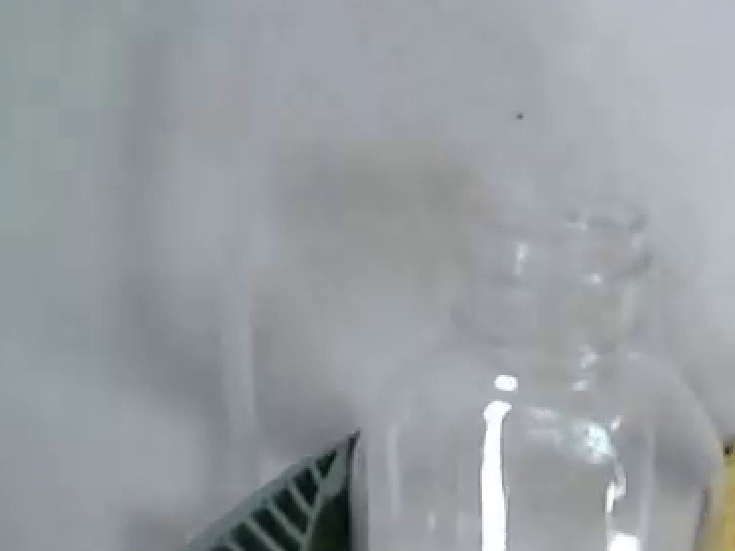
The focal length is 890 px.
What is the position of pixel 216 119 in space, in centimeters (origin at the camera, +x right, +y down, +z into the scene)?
(-1.8, -1.9, 11.1)

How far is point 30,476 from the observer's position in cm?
12.9

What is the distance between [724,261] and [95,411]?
0.086 m

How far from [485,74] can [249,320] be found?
0.044 metres

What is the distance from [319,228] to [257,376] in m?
0.023

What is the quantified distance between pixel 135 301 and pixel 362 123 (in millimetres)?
38

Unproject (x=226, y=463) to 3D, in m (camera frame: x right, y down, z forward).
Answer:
(-0.020, 0.026, 0.126)

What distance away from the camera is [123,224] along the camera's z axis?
4.57 inches

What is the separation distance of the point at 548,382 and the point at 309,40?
1.94 inches

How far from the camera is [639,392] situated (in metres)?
0.108

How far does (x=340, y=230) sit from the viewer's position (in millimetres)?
114

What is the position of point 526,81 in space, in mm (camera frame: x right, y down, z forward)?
(19, -23, 106)

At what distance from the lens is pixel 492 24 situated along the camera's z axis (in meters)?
0.105

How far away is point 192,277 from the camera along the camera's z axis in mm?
118

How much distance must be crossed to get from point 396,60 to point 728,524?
0.227ft

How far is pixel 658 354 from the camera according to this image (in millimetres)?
112

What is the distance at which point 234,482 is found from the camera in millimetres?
127

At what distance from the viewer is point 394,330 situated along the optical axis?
0.385ft
